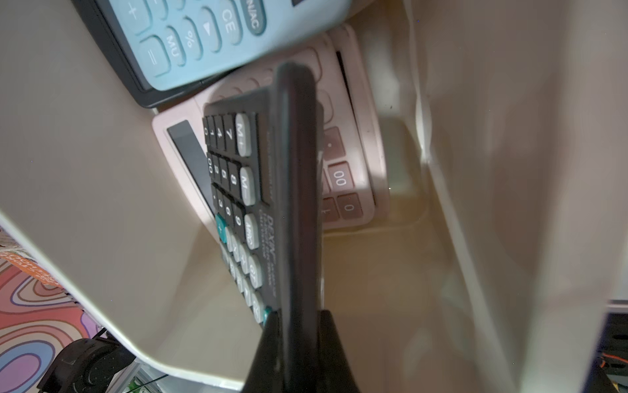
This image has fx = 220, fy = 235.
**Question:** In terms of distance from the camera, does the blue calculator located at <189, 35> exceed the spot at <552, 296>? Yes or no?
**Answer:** Yes

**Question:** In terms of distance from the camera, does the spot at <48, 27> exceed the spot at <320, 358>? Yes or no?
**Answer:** Yes

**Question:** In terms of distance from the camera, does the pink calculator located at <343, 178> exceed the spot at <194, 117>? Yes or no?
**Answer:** No

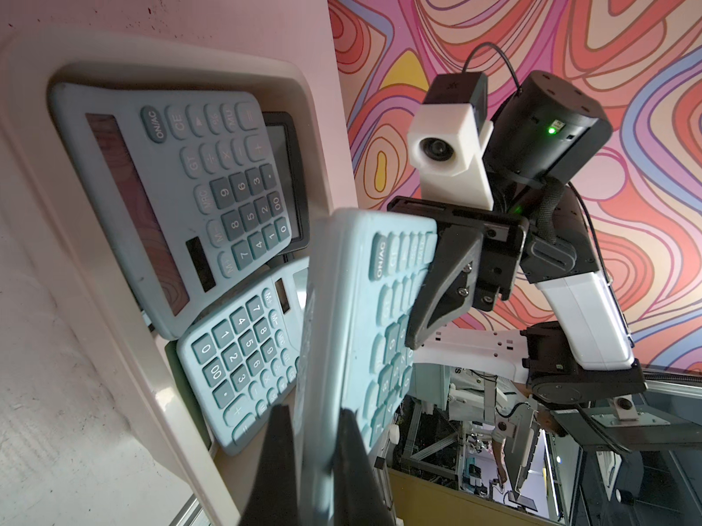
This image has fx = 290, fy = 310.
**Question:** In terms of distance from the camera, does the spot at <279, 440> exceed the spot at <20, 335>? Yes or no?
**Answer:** No

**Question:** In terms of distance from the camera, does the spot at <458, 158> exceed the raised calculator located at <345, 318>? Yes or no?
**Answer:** Yes

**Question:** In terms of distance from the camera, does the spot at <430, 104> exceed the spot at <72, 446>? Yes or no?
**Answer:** No

